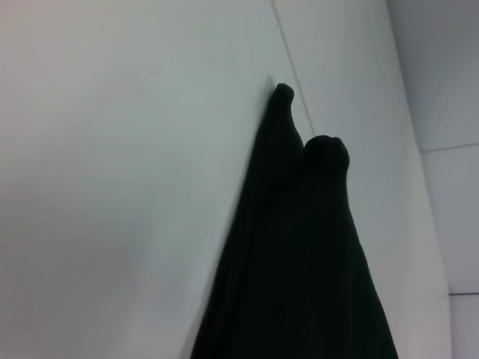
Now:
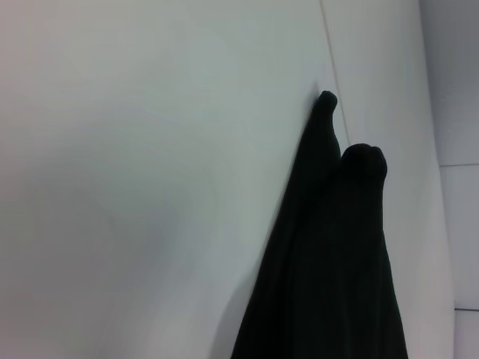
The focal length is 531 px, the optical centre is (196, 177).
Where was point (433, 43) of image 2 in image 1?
[401, 29]
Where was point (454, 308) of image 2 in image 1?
[449, 294]
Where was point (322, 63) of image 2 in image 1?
[276, 55]
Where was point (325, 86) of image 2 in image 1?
[280, 78]
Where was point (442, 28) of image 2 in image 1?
[409, 13]
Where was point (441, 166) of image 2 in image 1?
[423, 152]
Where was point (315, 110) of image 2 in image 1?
[271, 104]
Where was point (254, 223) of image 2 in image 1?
[206, 228]
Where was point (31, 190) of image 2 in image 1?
out of view
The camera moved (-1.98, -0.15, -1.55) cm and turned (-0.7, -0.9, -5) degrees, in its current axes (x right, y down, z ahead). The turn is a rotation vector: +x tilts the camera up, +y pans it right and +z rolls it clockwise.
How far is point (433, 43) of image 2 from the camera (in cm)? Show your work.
Match in image 1: (401, 29)
Lens distortion: small
With the camera's turn undone = (401, 29) rotated by (0.7, 0.9, 5) degrees = (424, 40)
Disparity in x = 424 - 433 = -9 px, too small to triangulate
Estimated depth ≈ 88.6 cm
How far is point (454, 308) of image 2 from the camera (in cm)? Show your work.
Match in image 1: (449, 294)
Lens distortion: small
With the camera's turn undone = (449, 294) rotated by (0.7, 0.9, 5) degrees = (448, 310)
Disparity in x = 448 - 454 = -6 px, too small to triangulate
Estimated depth ≈ 119.1 cm
